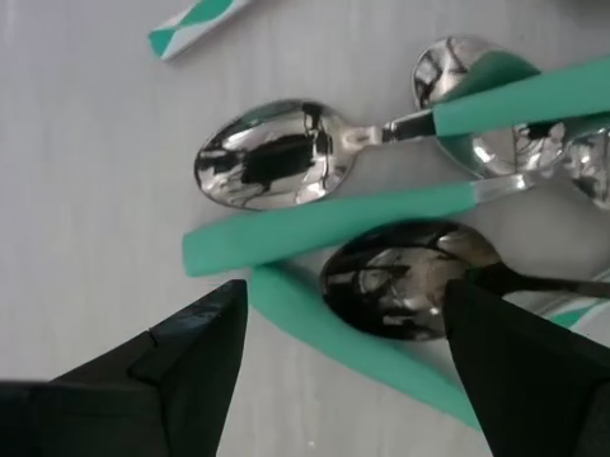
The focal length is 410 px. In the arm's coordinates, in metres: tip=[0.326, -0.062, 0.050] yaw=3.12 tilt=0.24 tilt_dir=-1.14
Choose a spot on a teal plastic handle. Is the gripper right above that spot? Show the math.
Teal plastic handle: at (284, 298)
Where the gripper would land: (345, 272)
Gap right in the picture ≈ -0.023 m
Gap up in the picture ≈ -0.011 m
Picture right, in the arm's axes = (cos(yaw), sin(yaw)) = (cos(3.12), sin(3.12)) = (-1.000, 0.022)
Picture up, in the arm's axes = (-sin(yaw), cos(yaw)) = (-0.022, -1.000)
Move = gap right × picture right + gap up × picture up = -0.023 × (-1.000, 0.022) + (-0.011) × (-0.022, -1.000) = (0.023, 0.010) m
Goal = tip + move = (0.326, -0.062) + (0.023, 0.010) = (0.349, -0.052) m
Distance to move = √(0.023² + 0.010²) = 0.025 m
Lined up (within 0.02 m)? 0.025 ≥ 0.02, so no
